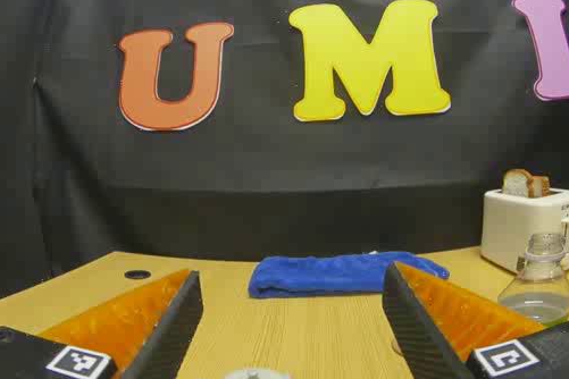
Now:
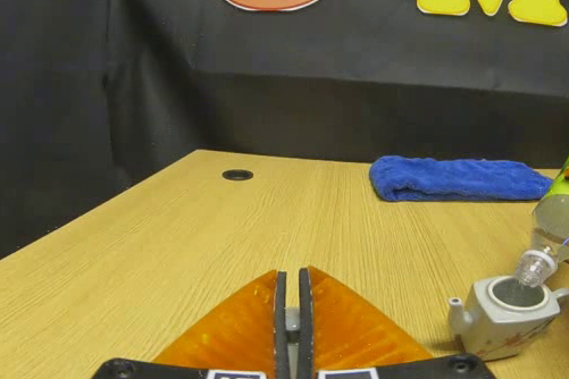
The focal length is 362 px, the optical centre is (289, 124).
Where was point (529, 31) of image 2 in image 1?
[410, 122]
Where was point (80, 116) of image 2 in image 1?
[16, 219]
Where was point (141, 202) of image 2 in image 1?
[49, 297]
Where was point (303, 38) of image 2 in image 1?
[195, 154]
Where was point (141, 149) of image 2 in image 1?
[71, 250]
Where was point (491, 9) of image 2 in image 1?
[367, 108]
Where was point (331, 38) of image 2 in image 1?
[217, 150]
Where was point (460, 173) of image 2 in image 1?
[335, 271]
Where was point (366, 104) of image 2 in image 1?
[252, 210]
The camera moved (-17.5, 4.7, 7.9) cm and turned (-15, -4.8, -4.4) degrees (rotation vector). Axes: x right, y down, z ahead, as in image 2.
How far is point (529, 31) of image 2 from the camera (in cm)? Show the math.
Same point in image 1: (410, 122)
Lens distortion: too large to triangulate
Estimated depth ≈ 60.4 cm
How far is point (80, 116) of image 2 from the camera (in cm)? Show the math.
Same point in image 1: (16, 219)
Lens distortion: too large to triangulate
Estimated depth ≈ 72.1 cm
